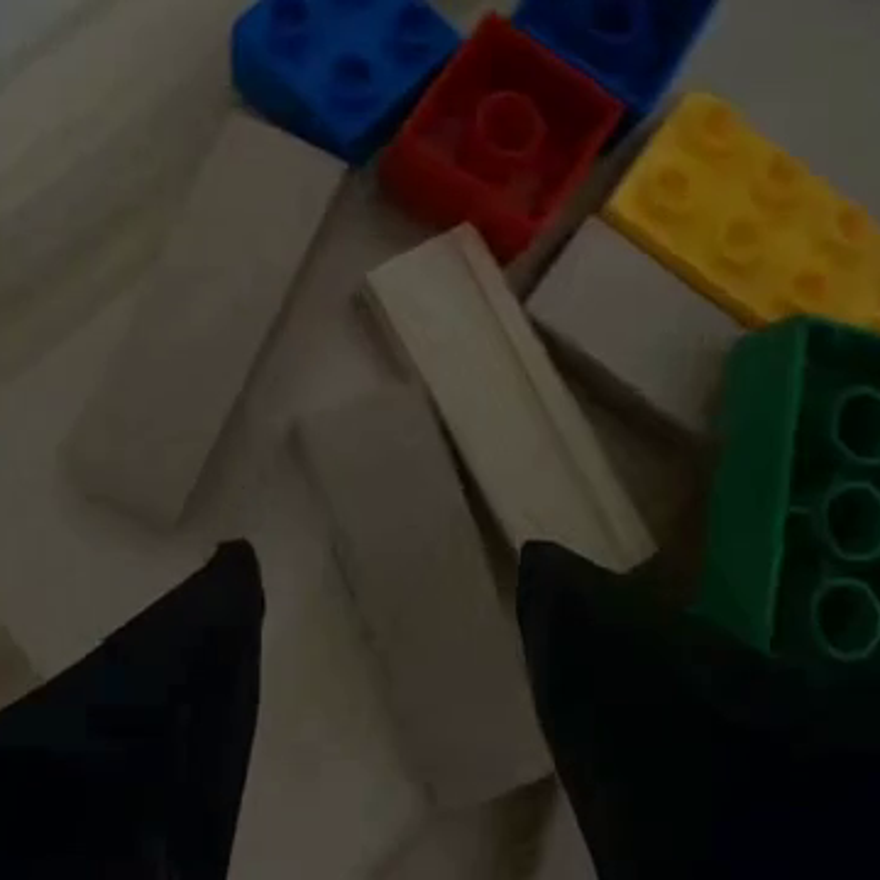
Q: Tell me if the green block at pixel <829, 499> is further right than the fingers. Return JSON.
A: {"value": true}
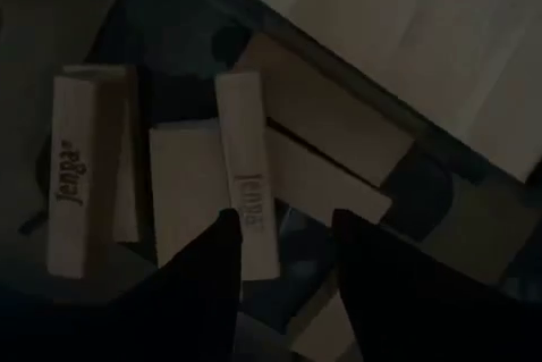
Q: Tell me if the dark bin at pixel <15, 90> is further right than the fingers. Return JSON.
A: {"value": false}
